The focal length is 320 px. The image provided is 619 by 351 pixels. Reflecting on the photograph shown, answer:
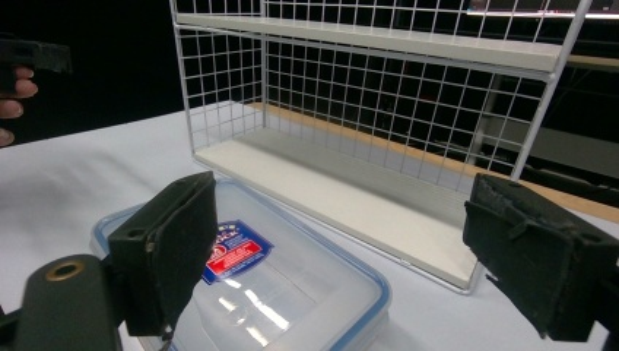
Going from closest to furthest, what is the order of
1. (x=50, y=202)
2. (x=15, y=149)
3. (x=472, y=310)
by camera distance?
(x=472, y=310) < (x=50, y=202) < (x=15, y=149)

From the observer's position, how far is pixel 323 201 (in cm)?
37.4

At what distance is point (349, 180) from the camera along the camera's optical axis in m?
0.423

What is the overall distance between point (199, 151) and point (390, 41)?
1.106 feet

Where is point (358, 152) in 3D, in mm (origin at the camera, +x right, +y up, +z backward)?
(80, 36, -515)

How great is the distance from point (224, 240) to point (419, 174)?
12.60 inches

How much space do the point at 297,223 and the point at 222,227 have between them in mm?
56

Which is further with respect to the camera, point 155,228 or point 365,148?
point 365,148

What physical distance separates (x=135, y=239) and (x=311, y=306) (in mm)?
137

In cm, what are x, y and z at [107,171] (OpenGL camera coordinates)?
(-27.7, 0.4, -43.3)

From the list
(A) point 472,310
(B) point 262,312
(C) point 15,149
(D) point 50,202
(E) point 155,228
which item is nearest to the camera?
(E) point 155,228

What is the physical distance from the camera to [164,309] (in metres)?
0.066

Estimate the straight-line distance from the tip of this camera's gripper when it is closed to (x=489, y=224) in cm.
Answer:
5.0

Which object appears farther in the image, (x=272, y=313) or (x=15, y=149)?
(x=15, y=149)

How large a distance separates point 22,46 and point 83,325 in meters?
0.367

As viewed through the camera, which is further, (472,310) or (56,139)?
(56,139)

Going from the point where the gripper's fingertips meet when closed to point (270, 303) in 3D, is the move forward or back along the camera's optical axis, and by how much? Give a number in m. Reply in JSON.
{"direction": "forward", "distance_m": 0.066}

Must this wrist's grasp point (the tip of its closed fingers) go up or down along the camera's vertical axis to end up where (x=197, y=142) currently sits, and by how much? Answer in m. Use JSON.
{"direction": "up", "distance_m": 0.062}

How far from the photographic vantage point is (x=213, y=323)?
16.4 cm

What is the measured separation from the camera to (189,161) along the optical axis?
47.8 cm

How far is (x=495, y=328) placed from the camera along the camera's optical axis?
0.818 feet

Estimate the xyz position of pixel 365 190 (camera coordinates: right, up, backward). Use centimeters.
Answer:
(7.1, -2.0, -39.9)

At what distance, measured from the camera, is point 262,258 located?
20.8 cm

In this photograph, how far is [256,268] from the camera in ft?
0.657

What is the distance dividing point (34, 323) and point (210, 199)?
0.047m

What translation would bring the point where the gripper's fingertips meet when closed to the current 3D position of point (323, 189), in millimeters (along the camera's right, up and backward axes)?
(9, -11, -286)

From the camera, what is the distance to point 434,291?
0.915ft
